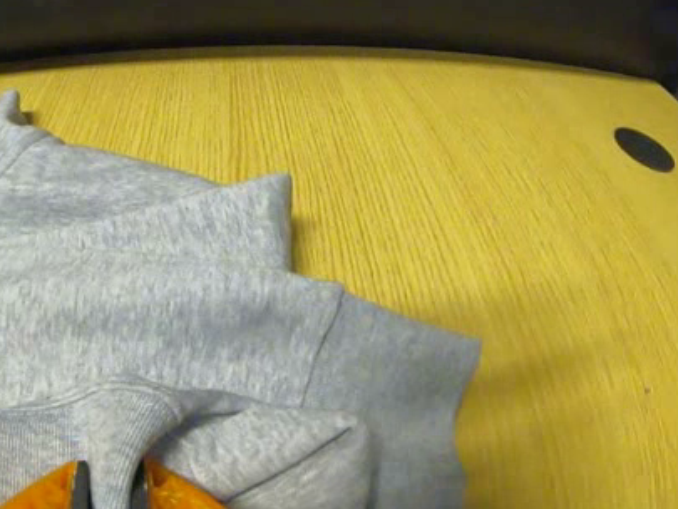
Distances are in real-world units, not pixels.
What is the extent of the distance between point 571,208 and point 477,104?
11.8cm

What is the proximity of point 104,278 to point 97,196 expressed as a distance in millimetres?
73

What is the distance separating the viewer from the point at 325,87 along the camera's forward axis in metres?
0.358

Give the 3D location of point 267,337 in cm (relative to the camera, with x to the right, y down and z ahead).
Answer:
(-2.3, 3.1, 17.9)

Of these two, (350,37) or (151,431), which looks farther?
(350,37)

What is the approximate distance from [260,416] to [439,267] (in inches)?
4.88

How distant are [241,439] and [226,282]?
6.2 cm

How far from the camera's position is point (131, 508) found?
111 millimetres

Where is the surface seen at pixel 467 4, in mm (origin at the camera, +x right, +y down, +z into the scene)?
(126, -220, 392)

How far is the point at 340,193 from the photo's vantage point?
0.906ft

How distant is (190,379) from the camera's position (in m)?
0.167

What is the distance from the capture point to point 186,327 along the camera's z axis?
0.566ft

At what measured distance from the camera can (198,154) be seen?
287 millimetres

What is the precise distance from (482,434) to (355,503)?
0.066 m

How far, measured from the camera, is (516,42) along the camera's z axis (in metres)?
0.428

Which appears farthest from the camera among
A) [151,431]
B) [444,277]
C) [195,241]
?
[444,277]

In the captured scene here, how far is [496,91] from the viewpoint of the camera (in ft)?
1.284

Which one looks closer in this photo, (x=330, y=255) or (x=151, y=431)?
(x=151, y=431)

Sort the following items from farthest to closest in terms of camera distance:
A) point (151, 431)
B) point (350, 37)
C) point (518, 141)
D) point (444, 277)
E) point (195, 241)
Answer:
point (350, 37), point (518, 141), point (444, 277), point (195, 241), point (151, 431)

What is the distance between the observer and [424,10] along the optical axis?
0.390 m

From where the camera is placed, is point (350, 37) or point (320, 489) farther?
point (350, 37)

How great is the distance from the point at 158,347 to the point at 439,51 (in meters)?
0.378

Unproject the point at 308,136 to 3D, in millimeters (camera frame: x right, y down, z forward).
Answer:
(-15, -78, 312)
